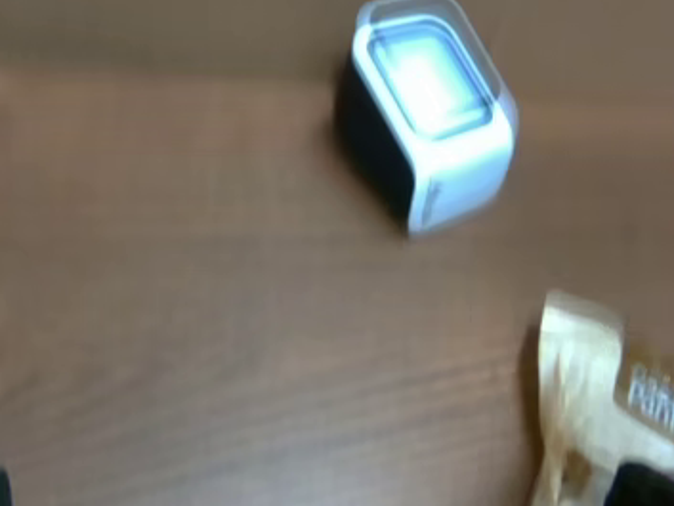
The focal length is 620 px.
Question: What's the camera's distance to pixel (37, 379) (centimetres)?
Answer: Pixel (37, 379) appears at a camera distance of 30.6 centimetres.

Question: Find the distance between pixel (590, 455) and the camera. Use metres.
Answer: The estimated depth of pixel (590, 455) from the camera is 0.303 metres.

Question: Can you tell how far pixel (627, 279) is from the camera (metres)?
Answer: Pixel (627, 279) sits 0.442 metres from the camera.

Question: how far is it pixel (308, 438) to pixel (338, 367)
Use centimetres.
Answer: Between pixel (308, 438) and pixel (338, 367), the distance is 4.6 centimetres.

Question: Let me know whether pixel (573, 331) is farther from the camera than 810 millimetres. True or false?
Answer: False

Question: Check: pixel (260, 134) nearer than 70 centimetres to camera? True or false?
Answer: True

